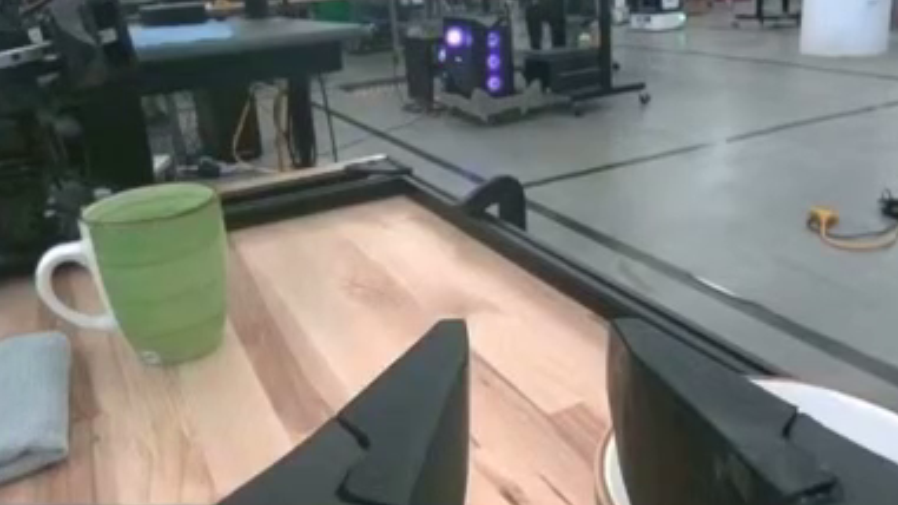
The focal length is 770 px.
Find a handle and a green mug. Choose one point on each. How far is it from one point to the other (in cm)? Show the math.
Handle: pixel (71, 253), depth ≈ 48.2 cm
Green mug: pixel (149, 248), depth ≈ 46.8 cm
Gap in the image plane ≈ 5.6 cm
Depth gap = 48.2 − 46.8 = 1.4 cm
Straight-line distance = √(gap in the image plane² + depth gap²) = √(5.6² + 1.4²) = 5.8 cm
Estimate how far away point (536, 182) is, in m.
3.731
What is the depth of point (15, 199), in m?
0.663
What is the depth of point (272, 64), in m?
1.141
